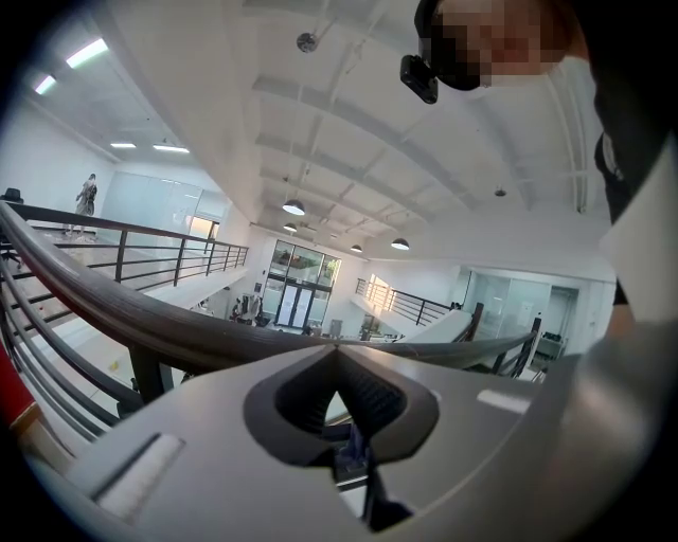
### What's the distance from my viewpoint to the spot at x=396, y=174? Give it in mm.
About 3317 millimetres from the camera.

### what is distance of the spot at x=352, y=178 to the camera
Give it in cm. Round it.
Approximately 361 centimetres.

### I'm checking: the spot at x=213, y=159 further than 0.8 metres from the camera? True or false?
True.

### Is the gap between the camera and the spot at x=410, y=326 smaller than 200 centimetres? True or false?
False.

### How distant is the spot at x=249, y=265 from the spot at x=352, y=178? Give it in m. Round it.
Close to 5.61 metres.

